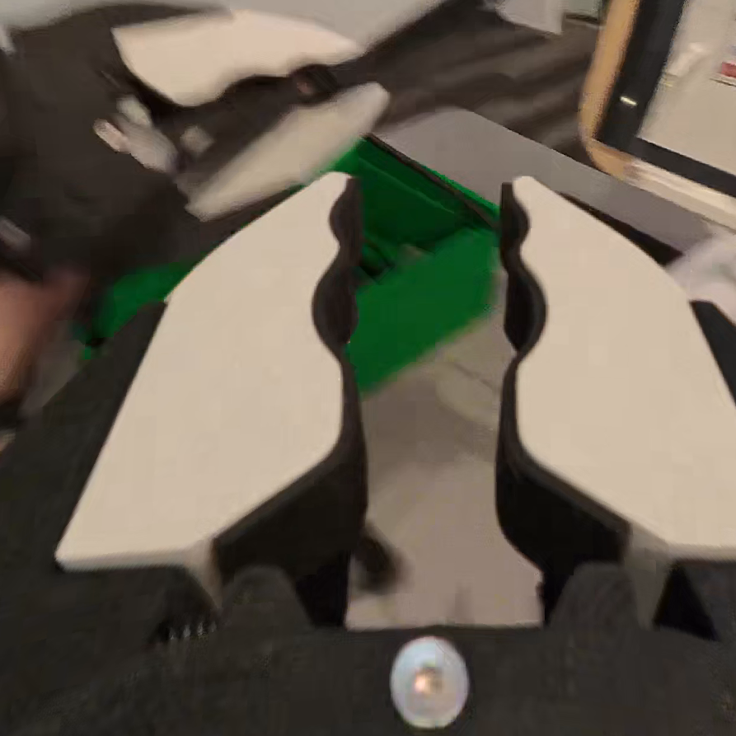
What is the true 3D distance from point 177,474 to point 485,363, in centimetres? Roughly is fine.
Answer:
46 centimetres
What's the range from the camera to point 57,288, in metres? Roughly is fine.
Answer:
0.27 metres
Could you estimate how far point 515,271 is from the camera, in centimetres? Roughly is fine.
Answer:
10 centimetres
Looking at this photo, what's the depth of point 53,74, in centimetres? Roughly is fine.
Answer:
21 centimetres
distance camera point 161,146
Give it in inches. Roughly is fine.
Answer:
9 inches
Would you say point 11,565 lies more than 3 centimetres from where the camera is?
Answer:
yes
